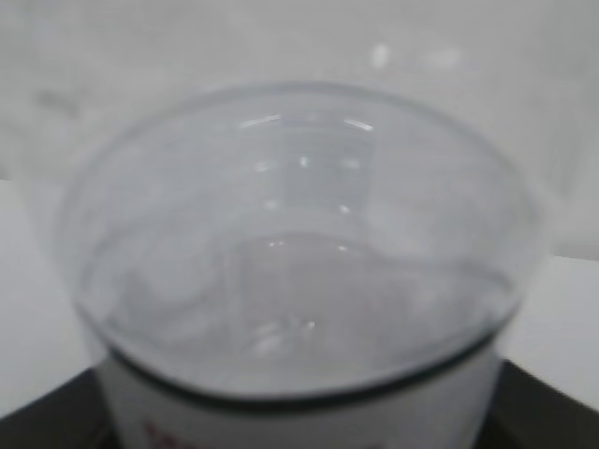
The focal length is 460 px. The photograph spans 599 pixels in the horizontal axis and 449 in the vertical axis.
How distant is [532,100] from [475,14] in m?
0.062

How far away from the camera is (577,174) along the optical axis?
0.285m

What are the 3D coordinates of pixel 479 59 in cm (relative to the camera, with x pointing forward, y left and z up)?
(25.9, -10.0, 8.3)

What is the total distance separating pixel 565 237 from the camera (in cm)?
30.1

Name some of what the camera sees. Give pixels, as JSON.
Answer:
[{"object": "bottle", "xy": [299, 243]}]

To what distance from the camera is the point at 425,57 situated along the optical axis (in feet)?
0.874

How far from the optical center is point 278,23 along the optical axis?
0.885 feet

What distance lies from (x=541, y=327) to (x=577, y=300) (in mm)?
36

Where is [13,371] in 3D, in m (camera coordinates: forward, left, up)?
(0.191, 0.119, -0.068)

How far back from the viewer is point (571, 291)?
25.6 centimetres

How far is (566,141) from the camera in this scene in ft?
0.912

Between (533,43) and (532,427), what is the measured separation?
23.8cm

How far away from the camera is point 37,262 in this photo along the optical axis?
0.814ft

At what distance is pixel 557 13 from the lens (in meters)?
0.240

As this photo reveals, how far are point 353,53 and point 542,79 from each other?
0.107 meters
